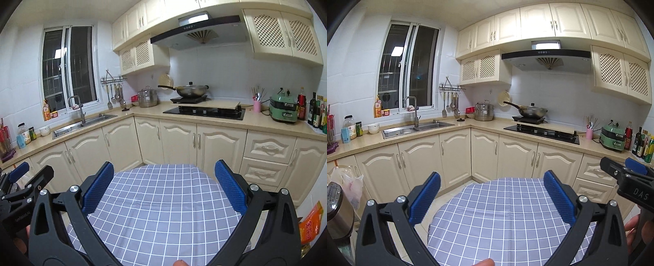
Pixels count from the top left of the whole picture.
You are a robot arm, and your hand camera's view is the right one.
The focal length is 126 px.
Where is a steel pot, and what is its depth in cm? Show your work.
Pixel: (484, 113)
Edges: (474, 111), (494, 111)
Apparent size = 494 - 474 = 20 px
Actual size ≈ 27.2 cm
Depth = focal length × actual size / apparent size = 126 × 27.2 / 20 = 171.4 cm
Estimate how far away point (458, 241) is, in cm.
25.4
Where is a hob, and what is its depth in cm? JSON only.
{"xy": [528, 119], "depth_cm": 120.6}
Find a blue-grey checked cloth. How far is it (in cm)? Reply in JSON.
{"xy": [501, 220], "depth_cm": 34.2}
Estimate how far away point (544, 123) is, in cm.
134.1
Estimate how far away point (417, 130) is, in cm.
112.5
